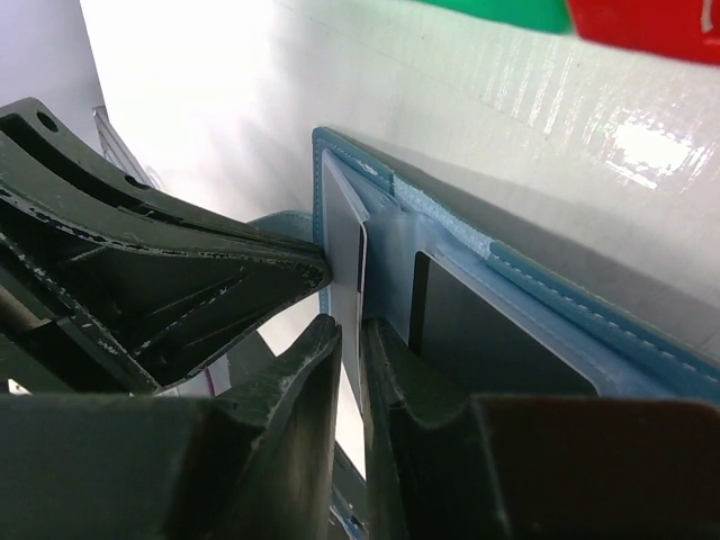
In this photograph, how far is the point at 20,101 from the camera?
5.45 inches

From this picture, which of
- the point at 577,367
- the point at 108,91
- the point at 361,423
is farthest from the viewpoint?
the point at 108,91

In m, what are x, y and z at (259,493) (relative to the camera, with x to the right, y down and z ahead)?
(-0.010, 0.023, 0.045)

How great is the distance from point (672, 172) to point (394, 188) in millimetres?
71

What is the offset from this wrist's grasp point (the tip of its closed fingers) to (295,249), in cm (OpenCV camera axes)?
(-2.2, -2.6, 2.7)

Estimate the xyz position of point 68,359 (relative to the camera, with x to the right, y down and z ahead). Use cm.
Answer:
(-9.4, 3.0, 14.2)

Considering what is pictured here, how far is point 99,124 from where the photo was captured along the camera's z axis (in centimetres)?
57.2

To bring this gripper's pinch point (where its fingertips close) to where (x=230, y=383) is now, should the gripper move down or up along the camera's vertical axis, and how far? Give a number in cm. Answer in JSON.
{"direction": "down", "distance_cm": 10.0}

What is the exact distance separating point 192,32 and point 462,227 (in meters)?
0.206

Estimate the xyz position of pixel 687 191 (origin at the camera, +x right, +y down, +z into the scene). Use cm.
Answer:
(6.1, -1.4, 8.0)

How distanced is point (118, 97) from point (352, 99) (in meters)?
0.401

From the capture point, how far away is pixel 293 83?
17.4 centimetres

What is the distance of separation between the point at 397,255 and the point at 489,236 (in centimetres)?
2.7

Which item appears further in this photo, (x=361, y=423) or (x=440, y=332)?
(x=361, y=423)

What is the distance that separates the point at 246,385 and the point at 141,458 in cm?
5.4

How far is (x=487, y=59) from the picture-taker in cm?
10.4

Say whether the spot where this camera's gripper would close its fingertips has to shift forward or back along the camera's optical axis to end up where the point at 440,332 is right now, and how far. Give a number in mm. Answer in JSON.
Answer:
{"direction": "back", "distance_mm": 28}

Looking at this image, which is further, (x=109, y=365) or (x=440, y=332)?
(x=109, y=365)

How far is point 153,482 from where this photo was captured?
2.9cm

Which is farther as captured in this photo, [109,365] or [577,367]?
[109,365]

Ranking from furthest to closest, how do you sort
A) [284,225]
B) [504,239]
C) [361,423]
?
[361,423] → [284,225] → [504,239]

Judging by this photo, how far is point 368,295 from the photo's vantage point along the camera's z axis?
0.139 m

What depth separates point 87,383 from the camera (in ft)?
0.481

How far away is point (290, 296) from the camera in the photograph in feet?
0.584

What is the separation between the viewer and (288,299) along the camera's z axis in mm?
179

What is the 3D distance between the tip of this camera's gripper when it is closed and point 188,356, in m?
0.068

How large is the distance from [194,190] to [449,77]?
0.861ft
